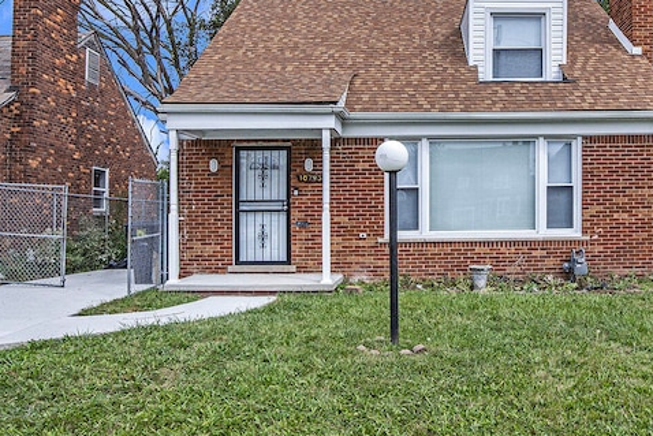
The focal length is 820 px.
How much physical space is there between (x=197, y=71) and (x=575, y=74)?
6279 millimetres

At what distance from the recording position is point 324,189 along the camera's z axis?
485 inches

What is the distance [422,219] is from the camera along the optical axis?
13.0 metres

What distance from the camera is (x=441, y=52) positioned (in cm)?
1411

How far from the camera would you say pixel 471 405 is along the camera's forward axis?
19.0 ft

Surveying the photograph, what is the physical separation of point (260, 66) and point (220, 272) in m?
3.44

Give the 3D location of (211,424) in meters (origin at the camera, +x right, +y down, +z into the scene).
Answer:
(-0.72, 1.31, 5.59)

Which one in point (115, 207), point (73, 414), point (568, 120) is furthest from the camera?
point (115, 207)

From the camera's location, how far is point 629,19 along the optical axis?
13945 millimetres

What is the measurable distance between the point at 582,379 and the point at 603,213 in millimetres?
6943

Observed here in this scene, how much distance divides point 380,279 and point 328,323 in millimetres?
4083

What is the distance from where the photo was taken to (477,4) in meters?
13.4

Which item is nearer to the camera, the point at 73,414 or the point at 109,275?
the point at 73,414

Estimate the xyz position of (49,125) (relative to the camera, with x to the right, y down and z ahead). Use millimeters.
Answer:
(-5387, -1877, 16708)

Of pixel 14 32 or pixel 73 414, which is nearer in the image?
pixel 73 414

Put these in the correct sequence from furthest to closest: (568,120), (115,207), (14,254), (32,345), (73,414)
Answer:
(115,207)
(14,254)
(568,120)
(32,345)
(73,414)

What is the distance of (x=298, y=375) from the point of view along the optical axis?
22.1 feet

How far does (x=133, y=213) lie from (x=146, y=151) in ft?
32.5

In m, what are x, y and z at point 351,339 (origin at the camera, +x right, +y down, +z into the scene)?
(0.26, 1.14, 8.03)

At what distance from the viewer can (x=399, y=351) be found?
747 centimetres

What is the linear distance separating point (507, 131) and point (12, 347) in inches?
303

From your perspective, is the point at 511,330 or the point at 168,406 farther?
the point at 511,330

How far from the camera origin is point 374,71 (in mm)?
13727
